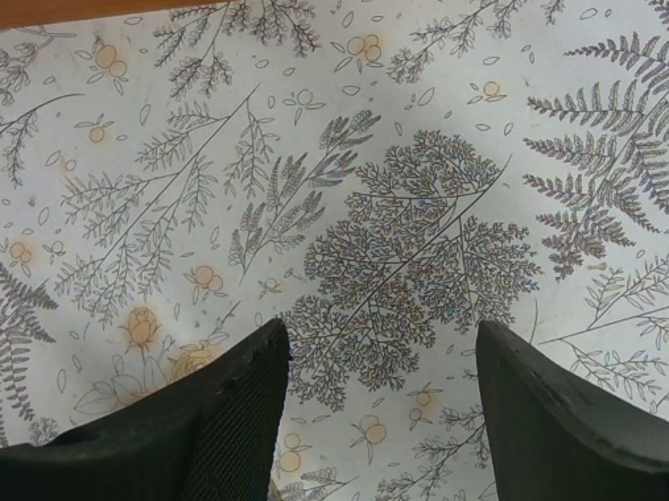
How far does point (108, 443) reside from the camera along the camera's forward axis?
0.07 meters

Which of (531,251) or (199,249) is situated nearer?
(531,251)

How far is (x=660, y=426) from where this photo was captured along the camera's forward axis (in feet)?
0.25

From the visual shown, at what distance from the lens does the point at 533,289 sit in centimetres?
27.3

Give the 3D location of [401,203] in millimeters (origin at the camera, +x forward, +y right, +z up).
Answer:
(288, 34, 23)

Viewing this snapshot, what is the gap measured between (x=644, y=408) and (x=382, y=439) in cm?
13.0

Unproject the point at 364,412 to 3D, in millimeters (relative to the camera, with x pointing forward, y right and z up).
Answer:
(289, 16, -83)

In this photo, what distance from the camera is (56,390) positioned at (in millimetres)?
324

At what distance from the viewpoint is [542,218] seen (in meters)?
0.27

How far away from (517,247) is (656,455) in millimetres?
224

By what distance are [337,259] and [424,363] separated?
2.71 inches

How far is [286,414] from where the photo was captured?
0.976 feet

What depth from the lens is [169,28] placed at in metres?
0.32

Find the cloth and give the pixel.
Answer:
[382, 339]

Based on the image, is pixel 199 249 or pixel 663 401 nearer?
pixel 663 401

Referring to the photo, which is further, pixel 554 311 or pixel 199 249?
pixel 199 249

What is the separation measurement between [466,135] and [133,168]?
0.18 m

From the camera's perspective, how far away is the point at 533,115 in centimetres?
27.5
